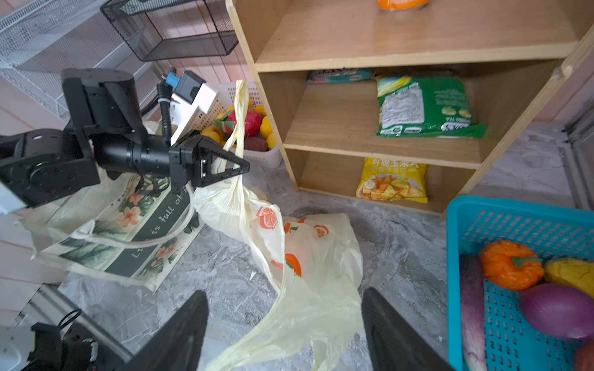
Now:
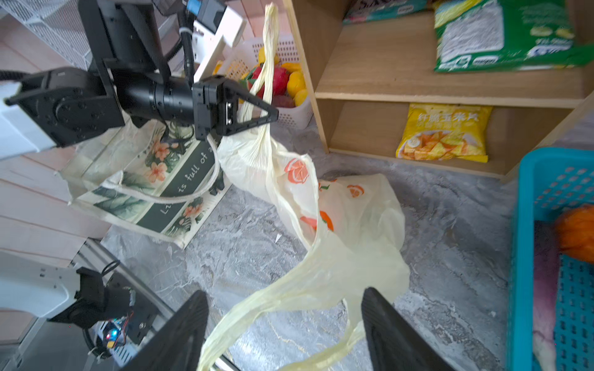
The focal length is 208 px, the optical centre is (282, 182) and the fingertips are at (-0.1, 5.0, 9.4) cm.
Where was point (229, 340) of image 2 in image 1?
out of view
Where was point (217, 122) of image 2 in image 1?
[193, 176]
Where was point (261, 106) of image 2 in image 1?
[234, 161]
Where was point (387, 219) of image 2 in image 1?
[347, 259]
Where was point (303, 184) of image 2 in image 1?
[272, 230]
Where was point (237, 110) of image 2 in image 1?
[211, 163]
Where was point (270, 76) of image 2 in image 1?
[241, 135]
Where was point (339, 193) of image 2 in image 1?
[306, 234]
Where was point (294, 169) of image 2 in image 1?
[265, 214]
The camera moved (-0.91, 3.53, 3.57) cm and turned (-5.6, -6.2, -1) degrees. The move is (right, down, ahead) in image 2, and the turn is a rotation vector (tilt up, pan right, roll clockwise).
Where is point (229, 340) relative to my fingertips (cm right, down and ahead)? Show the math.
Match in image 1: out of view, so can't triangulate
Estimated depth ≈ 12.5 cm
Right of the camera ≈ -3.2 cm
Down from the camera ≈ 9.0 cm
From the fingertips = (right, down, depth) - fingertips = (-3.2, 9.0, 12.5) - (-0.1, 5.0, 9.4) = (-3.1, 4.0, 3.1) cm
Is that point where the fingertips would close? no
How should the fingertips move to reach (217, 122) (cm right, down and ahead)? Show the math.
Match in image 1: (193, 176)
Lens distortion: small, but non-square pixels can throw off triangulation
Estimated depth ≈ 28.1 cm
Right of the camera ≈ -8.7 cm
Down from the camera ≈ -7.5 cm
From the fingertips = (right, down, depth) - fingertips = (-8.7, -7.5, 28.1) - (-0.1, 5.0, 9.4) = (-8.6, -12.5, 18.7) cm
Is that point where the fingertips would close? no
